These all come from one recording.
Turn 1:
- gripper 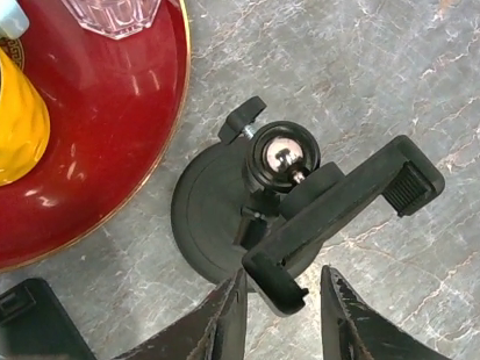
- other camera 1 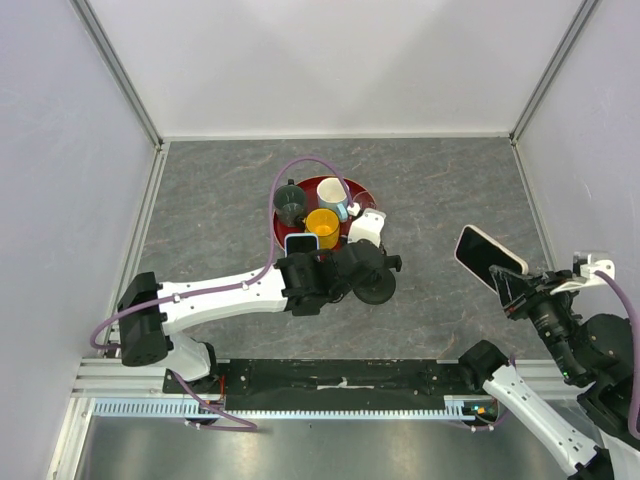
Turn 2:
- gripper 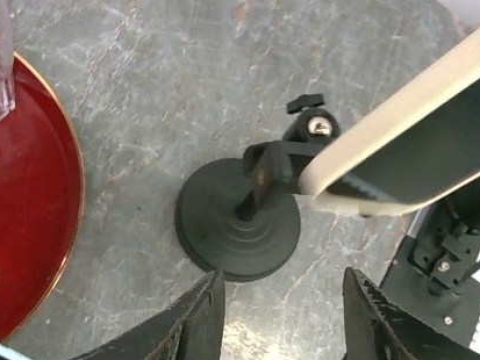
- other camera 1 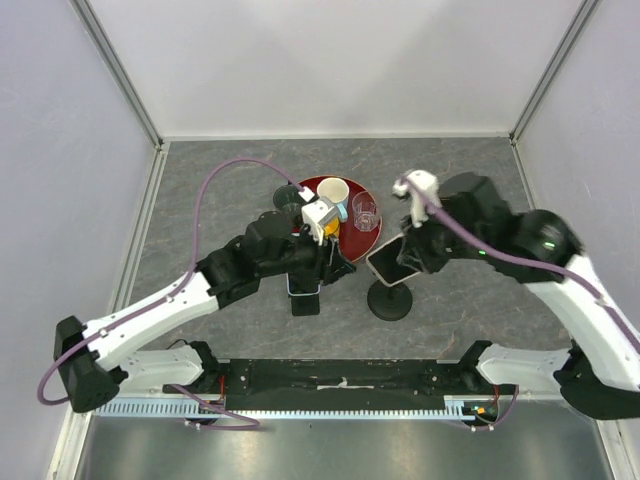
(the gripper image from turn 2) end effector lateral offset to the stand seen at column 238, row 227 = 1.6 in to the left
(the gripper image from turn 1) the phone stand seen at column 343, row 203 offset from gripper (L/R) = 0.7 in to the right
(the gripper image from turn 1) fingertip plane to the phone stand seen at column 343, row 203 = 0.7 in
